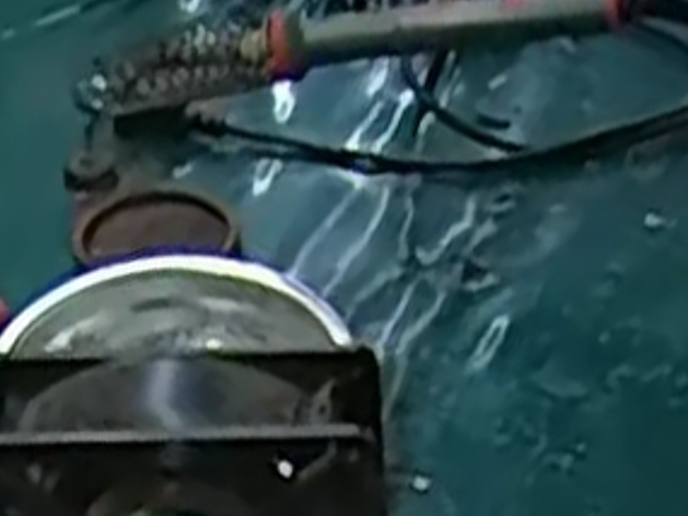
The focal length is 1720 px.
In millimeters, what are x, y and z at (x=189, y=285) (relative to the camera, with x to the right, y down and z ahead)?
(-57, 10, 629)

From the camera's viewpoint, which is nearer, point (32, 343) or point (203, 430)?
point (203, 430)

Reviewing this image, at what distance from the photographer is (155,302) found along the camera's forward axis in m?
0.629

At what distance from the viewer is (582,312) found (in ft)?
2.199

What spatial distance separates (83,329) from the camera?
618 mm

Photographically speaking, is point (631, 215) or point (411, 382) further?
point (631, 215)

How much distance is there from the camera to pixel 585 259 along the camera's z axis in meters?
0.688

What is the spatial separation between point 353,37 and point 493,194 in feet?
0.391

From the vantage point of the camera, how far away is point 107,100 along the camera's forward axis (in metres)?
0.708

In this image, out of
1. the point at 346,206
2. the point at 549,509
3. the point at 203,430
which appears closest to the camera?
the point at 203,430

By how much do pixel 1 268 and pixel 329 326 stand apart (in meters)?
0.155

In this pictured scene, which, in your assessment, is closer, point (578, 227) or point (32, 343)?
point (32, 343)

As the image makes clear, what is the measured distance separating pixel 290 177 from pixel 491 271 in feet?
0.371

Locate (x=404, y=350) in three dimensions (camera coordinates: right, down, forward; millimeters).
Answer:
(23, 35, 646)

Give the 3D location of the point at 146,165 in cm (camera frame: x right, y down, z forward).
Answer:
(-8.9, -4.2, 76.8)

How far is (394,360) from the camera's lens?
63.8 centimetres

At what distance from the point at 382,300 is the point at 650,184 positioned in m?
0.138

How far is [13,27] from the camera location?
838 millimetres

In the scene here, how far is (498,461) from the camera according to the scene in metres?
0.610

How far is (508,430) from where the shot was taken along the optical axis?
0.623m

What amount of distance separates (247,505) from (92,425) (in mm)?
51

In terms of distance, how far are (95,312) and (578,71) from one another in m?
0.275

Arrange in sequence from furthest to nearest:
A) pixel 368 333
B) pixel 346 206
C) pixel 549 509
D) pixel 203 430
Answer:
pixel 346 206
pixel 368 333
pixel 549 509
pixel 203 430
